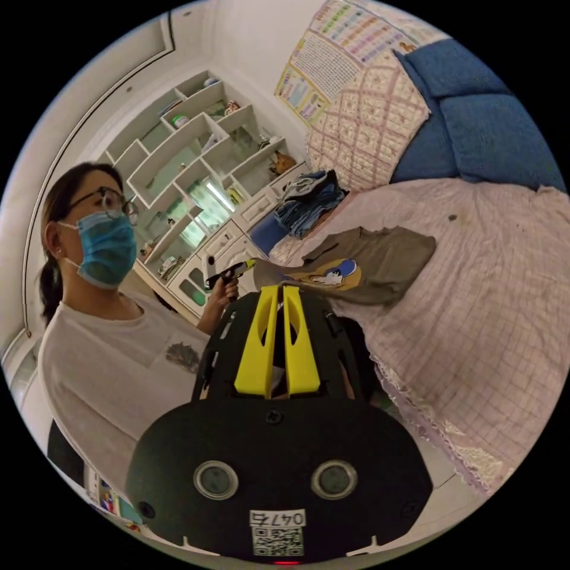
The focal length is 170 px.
<question>What distance separates the surface at (x=361, y=208) from the surface at (x=366, y=265)?</question>
<answer>Around 0.424 m, point to point.</answer>
<question>What's the depth of the surface at (x=412, y=264) in this frame?</question>
<answer>Somewhere near 0.294 m.</answer>
<question>Order the surface at (x=361, y=208) and the surface at (x=366, y=265) by distance to the camera: which is closest?</question>
<answer>Closer: the surface at (x=366, y=265)</answer>
<question>What's the z-distance of the surface at (x=394, y=199) from the camera?</question>
<answer>I'd say 0.513 m.</answer>
<question>Is the surface at (x=157, y=208) more in the foreground than the surface at (x=236, y=348)?</question>
<answer>no</answer>
<question>What's the z-distance of the surface at (x=321, y=179) from the camera?</question>
<answer>Its depth is about 0.859 m.</answer>
<question>How distant is the surface at (x=321, y=179) from the surface at (x=236, y=348)?</question>
<answer>About 1.065 m.</answer>
